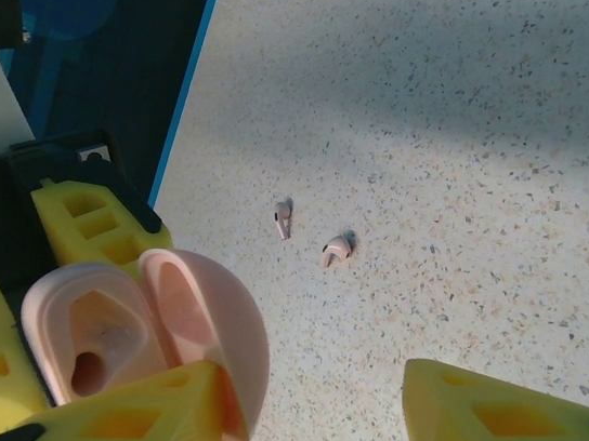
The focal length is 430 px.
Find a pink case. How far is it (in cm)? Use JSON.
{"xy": [102, 331], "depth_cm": 8.6}
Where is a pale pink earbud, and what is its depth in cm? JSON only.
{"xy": [338, 248], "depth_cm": 28.9}
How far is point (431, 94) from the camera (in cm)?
26.3
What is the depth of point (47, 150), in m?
0.138
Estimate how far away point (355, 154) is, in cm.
31.0
